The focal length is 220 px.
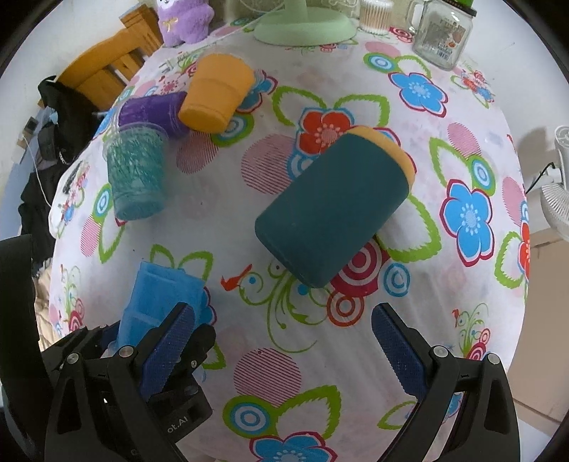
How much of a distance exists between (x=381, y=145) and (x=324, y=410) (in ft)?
0.69

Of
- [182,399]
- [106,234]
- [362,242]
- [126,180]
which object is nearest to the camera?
[182,399]

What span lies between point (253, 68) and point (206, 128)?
0.13m

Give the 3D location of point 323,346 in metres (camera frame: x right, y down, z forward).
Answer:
(0.032, 0.082, 0.158)

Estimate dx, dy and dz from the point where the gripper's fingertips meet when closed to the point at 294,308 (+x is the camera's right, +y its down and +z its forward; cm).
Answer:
(0.8, 1.5, 3.8)

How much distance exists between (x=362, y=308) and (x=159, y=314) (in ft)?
0.48

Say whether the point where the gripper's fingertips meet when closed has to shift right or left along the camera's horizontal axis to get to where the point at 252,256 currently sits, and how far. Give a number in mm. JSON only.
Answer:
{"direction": "left", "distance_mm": 26}

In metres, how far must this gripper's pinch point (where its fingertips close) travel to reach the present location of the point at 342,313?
0.06

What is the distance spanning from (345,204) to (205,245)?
12.7cm

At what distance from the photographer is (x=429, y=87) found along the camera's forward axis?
0.18 meters

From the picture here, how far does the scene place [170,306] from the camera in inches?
4.76

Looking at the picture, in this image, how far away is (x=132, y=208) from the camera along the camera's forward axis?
0.545 ft

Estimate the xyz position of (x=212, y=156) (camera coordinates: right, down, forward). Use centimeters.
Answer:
(-7.1, -8.9, 20.3)

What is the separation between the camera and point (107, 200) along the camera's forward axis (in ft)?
0.73

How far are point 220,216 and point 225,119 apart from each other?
0.10 meters

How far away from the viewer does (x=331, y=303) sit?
16.4 cm

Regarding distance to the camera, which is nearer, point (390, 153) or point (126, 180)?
point (390, 153)

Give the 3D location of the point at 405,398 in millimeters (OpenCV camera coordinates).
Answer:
(111, 140, 137)

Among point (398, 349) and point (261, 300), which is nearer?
point (398, 349)

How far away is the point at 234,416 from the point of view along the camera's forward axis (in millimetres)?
155

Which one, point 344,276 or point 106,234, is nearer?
point 344,276

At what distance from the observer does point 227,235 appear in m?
0.19

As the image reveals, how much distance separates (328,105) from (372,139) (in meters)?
0.11

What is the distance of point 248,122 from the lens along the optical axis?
0.673 feet

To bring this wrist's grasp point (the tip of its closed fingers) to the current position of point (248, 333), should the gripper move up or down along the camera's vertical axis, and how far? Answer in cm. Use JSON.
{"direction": "down", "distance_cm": 3.8}

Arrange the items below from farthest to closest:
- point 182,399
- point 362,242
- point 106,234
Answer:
point 106,234, point 362,242, point 182,399

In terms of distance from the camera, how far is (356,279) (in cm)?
16.4
